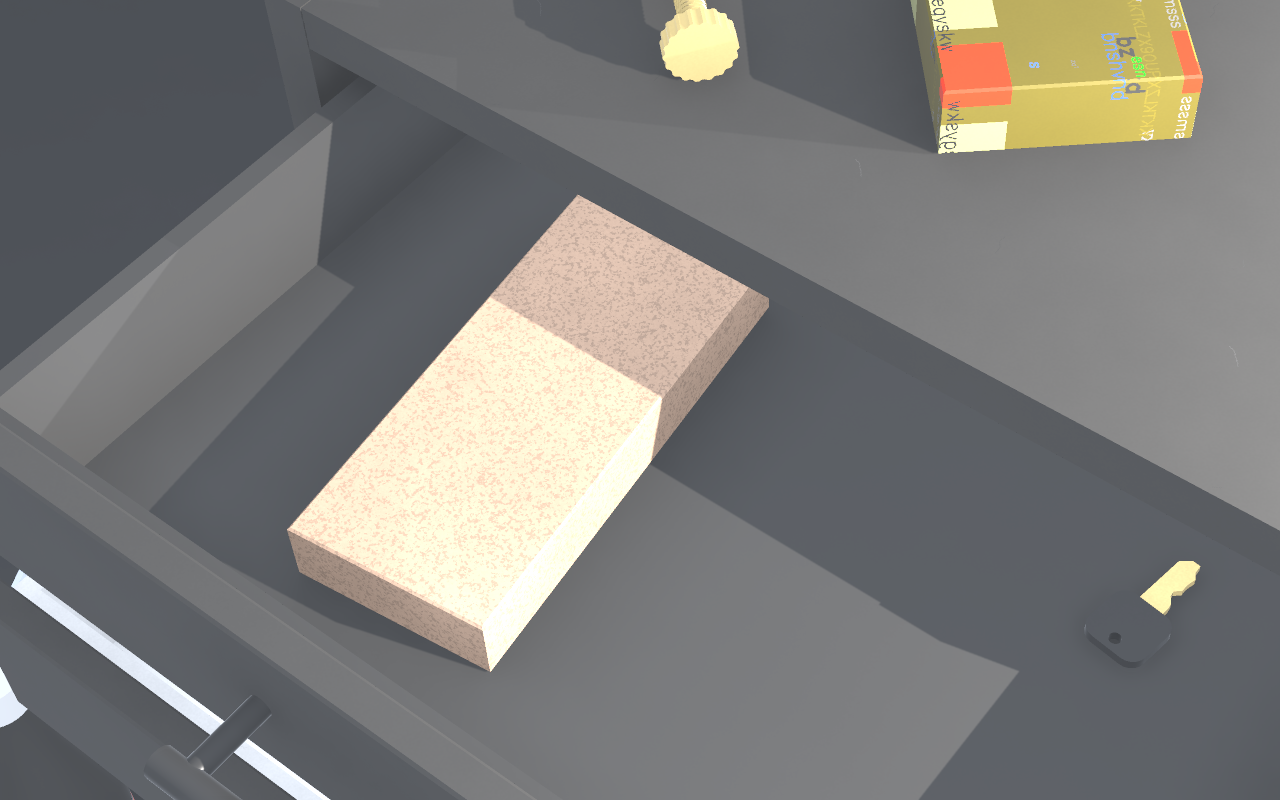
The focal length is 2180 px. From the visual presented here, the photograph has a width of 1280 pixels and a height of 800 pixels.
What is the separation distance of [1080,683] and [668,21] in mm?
236

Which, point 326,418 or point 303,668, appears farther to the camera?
point 326,418

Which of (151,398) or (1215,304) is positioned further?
(151,398)

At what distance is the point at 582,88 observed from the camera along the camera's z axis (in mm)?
684

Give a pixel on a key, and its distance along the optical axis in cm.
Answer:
(1139, 618), 64.6 cm

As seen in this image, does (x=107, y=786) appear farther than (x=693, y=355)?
Yes

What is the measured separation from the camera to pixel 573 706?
0.64m

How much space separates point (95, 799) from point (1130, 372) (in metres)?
0.48

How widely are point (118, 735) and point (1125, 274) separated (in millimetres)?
343

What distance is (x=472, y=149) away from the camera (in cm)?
78.9

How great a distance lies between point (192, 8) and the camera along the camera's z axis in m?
1.41

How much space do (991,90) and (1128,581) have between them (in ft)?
0.50

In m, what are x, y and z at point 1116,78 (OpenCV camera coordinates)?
(0.140, -0.094, 0.638)

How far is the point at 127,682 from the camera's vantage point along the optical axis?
67.9 centimetres

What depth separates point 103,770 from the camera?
0.89 meters

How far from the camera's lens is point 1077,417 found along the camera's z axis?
59.2 cm

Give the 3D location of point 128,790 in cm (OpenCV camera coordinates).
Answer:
(-21.4, 16.4, 91.2)

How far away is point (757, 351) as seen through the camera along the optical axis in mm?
722
